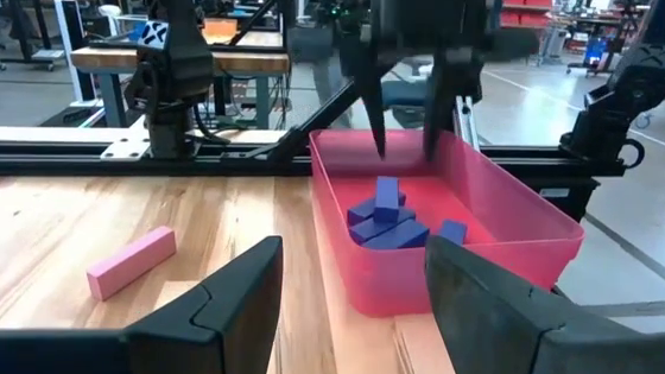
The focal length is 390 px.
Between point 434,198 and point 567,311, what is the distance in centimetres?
41.6

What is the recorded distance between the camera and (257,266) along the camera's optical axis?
8.3 centimetres

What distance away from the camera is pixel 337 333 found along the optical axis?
27.9 cm

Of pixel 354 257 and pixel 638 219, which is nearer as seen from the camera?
pixel 354 257

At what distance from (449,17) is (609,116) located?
432 millimetres

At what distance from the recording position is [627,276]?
1.789 metres

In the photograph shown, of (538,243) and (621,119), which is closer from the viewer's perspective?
(538,243)

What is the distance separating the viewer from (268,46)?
1559 mm

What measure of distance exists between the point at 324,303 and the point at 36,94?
434.2cm

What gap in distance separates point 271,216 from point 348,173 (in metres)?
0.131

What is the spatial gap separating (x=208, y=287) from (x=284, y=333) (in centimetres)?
22.2

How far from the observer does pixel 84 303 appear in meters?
0.286

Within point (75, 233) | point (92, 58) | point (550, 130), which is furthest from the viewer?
point (550, 130)

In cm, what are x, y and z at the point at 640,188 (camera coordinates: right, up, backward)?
(215.3, -0.9, -271.4)

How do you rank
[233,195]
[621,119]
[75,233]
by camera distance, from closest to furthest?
[75,233]
[233,195]
[621,119]

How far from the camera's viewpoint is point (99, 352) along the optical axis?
0.033 metres

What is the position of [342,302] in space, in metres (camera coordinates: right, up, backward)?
(0.008, -0.092, -0.307)

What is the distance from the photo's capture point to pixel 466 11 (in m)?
0.244

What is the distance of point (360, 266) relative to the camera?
0.272 m

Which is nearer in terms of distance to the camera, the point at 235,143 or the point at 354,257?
the point at 354,257

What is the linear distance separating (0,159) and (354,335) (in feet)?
1.606

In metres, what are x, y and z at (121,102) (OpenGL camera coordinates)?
(-0.833, 0.333, -1.492)

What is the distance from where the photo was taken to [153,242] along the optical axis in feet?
1.060
